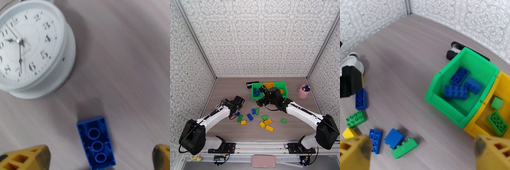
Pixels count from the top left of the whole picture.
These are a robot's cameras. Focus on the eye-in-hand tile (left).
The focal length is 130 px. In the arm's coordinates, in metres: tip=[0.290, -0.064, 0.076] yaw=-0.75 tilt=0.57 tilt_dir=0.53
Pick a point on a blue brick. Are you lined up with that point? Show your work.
Blue brick: pixel (96, 144)
Spot straight below the gripper: (93, 137)
Error right in the image ≈ 0.005 m
Error up in the image ≈ -0.011 m
Image right, in the arm's axes = (cos(yaw), sin(yaw)) = (cos(-0.75), sin(-0.75)) = (0.732, -0.682)
Image up, in the arm's axes = (-sin(yaw), cos(yaw)) = (0.682, 0.732)
Move = error right * image right + error up * image up = 0.005 * (0.732, -0.682) + (-0.011) * (0.682, 0.732) = (-0.004, -0.011) m
New position = tip + move = (0.290, -0.064) + (-0.004, -0.011) = (0.286, -0.075) m
Distance to move = sqrt((-0.004)^2 + (-0.011)^2) = 0.012 m
Lined up (within 0.02 m)? 0.012 < 0.02, so yes
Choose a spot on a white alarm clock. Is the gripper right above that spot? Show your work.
White alarm clock: pixel (27, 47)
Spot straight below the gripper: (93, 137)
Error right in the image ≈ -0.071 m
Error up in the image ≈ 0.092 m
Image right, in the arm's axes = (cos(yaw), sin(yaw)) = (cos(-0.75), sin(-0.75)) = (0.732, -0.682)
Image up, in the arm's axes = (-sin(yaw), cos(yaw)) = (0.682, 0.732)
Move = error right * image right + error up * image up = -0.071 * (0.732, -0.682) + 0.092 * (0.682, 0.732) = (0.011, 0.116) m
New position = tip + move = (0.290, -0.064) + (0.011, 0.116) = (0.301, 0.052) m
Distance to move = sqrt(0.011^2 + 0.116^2) = 0.117 m
Lined up (within 0.02 m)? 0.117 >= 0.02, so no
